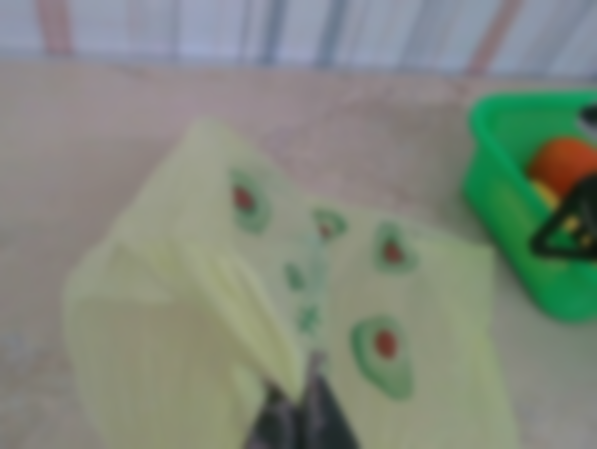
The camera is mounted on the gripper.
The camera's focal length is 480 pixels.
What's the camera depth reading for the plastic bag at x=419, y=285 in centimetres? 39.2 centimeters
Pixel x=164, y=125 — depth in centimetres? 51.8 centimeters
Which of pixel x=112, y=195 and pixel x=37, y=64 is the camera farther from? pixel x=37, y=64
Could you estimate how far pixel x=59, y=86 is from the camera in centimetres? 52.2 centimeters
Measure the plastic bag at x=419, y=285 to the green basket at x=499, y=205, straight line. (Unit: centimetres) 15.5 centimeters
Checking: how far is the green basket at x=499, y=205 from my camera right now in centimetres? 48.5 centimeters
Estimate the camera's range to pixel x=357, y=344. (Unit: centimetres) 34.7 centimeters
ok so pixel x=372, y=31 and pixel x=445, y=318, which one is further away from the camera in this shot pixel x=372, y=31
